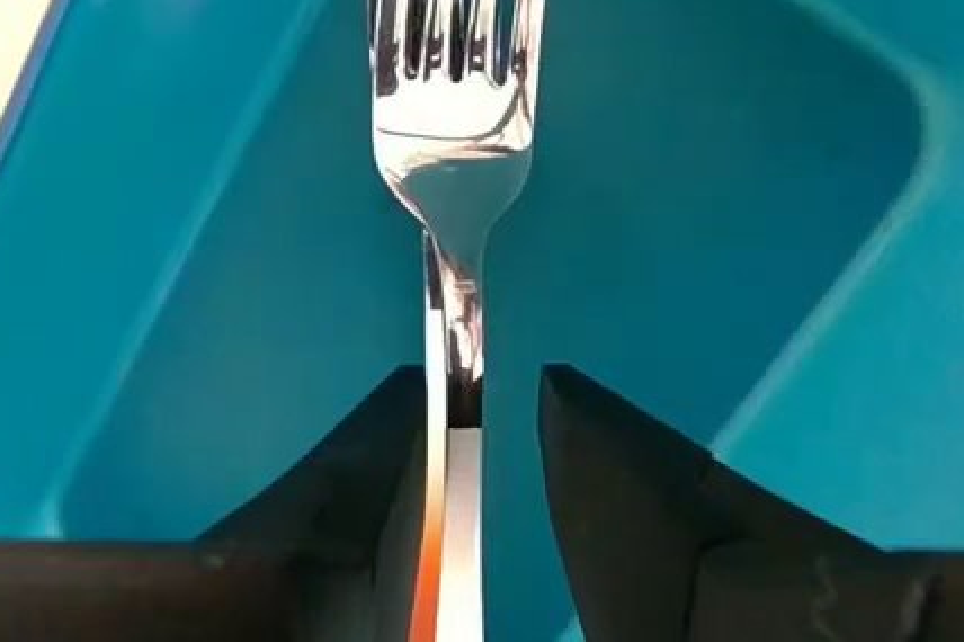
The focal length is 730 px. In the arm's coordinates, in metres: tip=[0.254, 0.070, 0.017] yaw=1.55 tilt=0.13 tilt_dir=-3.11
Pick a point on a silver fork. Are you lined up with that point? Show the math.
Silver fork: at (458, 102)
Going straight down, the gripper lands at: (467, 334)
Error right in the image ≈ -0.003 m
Error up in the image ≈ 0.043 m
Image right, in the arm's axes = (cos(yaw), sin(yaw)) = (cos(1.55), sin(1.55)) = (0.021, 1.000)
Image up, in the arm's axes = (-sin(yaw), cos(yaw)) = (-1.000, 0.021)
Move = error right · image right + error up · image up = -0.003 · (0.021, 1.000) + 0.043 · (-1.000, 0.021) = (-0.043, -0.002) m
New position = tip + move = (0.254, 0.070) + (-0.043, -0.002) = (0.211, 0.068) m
Distance to move = √((-0.043)² + (-0.002)²) = 0.043 m
Lined up (within 0.02 m)? 0.043 ≥ 0.02, so no
